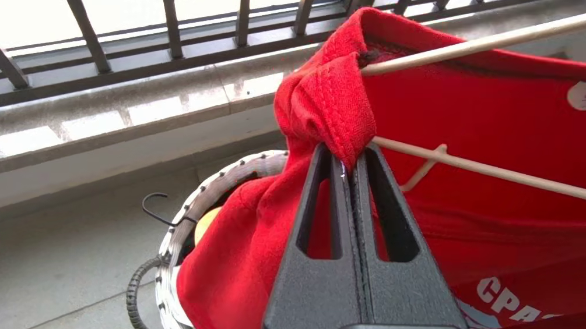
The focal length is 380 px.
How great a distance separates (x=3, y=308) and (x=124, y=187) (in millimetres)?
333

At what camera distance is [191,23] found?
74.6 cm

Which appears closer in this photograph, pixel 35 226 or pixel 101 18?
pixel 101 18

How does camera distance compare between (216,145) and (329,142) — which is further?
(216,145)

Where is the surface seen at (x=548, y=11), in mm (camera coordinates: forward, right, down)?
(1081, 762, -456)

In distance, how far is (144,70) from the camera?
70.2cm

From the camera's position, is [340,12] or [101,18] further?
[340,12]

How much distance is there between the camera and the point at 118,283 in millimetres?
861

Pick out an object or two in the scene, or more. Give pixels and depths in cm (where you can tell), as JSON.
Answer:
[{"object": "cream-white hanger", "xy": [521, 35]}, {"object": "laundry basket", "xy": [218, 182], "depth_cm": 65.2}]

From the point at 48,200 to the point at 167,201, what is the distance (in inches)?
9.63

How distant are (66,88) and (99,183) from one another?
0.273m

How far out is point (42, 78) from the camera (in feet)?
2.113

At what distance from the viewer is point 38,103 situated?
26.75 inches

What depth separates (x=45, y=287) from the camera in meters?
0.831

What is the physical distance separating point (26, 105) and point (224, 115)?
1.126 ft

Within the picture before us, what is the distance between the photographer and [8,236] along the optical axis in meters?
0.850

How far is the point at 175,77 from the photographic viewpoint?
76.1cm

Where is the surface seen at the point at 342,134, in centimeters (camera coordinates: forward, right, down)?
(10.9, 1.5, -0.9)
